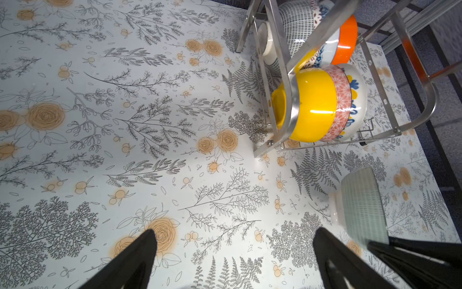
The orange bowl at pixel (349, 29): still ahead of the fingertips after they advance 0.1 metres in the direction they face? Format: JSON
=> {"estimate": true}
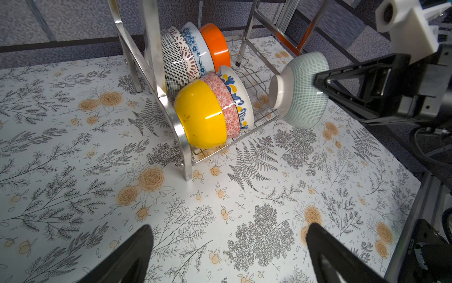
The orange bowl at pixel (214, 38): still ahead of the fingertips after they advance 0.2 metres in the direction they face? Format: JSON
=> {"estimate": true}
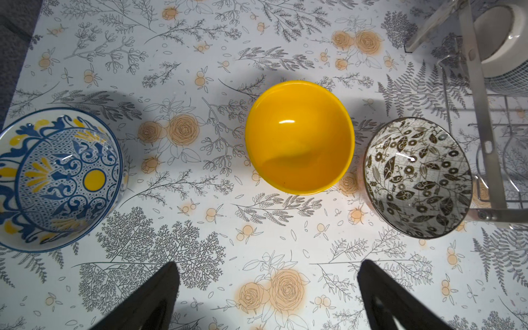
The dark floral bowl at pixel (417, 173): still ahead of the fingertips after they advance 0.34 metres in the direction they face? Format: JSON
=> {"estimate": false}
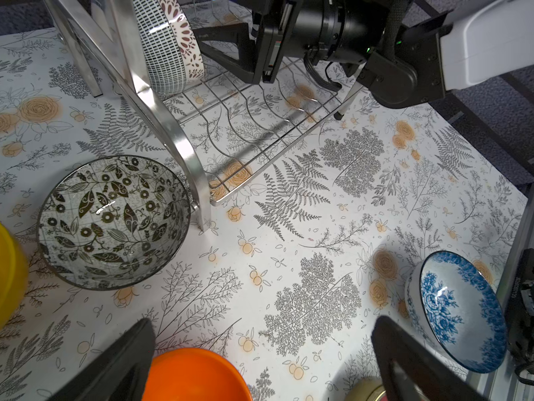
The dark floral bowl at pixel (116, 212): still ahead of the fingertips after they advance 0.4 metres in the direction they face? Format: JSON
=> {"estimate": false}
